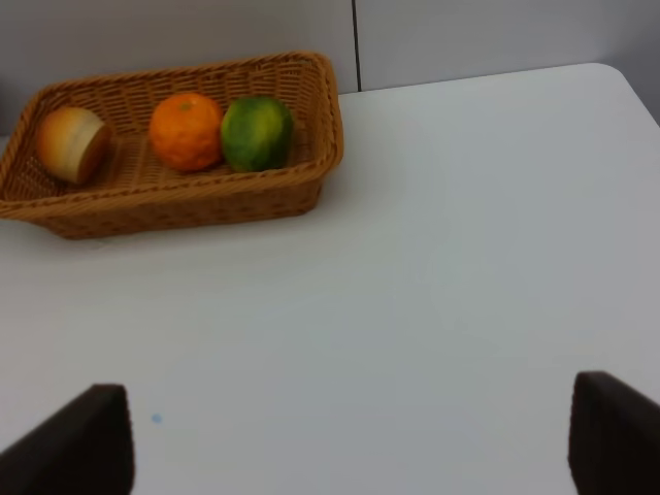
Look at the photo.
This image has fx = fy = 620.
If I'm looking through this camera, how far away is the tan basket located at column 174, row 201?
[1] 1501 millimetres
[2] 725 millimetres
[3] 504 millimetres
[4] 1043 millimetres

[3] 504 millimetres

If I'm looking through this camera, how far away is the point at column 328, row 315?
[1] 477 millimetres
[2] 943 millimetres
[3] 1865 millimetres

[1] 477 millimetres

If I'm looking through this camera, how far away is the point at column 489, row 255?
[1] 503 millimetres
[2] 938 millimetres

[1] 503 millimetres

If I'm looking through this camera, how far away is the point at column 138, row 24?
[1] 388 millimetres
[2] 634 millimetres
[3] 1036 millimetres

[2] 634 millimetres

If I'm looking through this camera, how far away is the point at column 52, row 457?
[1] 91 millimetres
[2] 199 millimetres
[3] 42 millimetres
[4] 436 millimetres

[1] 91 millimetres

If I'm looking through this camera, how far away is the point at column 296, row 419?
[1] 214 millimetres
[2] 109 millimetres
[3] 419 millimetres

[3] 419 millimetres

